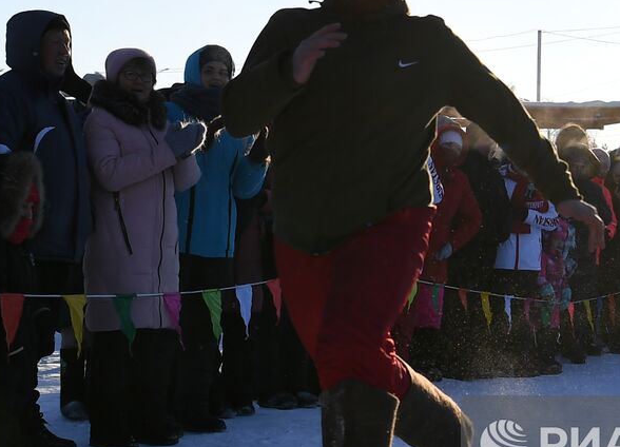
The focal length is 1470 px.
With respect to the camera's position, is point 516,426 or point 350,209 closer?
point 350,209

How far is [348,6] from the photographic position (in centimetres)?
406

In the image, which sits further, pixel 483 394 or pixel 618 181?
pixel 618 181

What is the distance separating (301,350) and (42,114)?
263cm

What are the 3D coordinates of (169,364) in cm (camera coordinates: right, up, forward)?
(-63, -63, 684)

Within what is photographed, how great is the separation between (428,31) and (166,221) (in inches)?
118

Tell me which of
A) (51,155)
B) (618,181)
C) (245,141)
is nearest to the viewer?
(51,155)

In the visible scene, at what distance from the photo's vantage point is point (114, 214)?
6732 mm

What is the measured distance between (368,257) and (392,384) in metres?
0.34

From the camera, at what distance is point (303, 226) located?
3944 mm

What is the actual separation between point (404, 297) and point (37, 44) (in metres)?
3.01

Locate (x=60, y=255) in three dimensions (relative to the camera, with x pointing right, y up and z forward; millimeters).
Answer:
(-1065, -133, 6500)

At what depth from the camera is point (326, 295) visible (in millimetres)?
3941

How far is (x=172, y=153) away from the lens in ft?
21.7

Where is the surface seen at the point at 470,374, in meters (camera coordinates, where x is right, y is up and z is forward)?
(1.06, -0.99, 9.69)

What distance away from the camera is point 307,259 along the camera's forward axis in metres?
3.98

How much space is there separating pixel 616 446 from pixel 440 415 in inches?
94.3

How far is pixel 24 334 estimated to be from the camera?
6.26 meters

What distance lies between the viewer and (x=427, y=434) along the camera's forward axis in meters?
4.16

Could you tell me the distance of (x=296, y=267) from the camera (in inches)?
158

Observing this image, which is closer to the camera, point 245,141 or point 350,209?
point 350,209

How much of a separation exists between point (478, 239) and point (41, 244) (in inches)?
167

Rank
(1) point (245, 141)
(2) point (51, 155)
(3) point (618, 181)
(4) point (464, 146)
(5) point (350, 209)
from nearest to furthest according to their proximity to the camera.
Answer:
(5) point (350, 209)
(2) point (51, 155)
(1) point (245, 141)
(4) point (464, 146)
(3) point (618, 181)
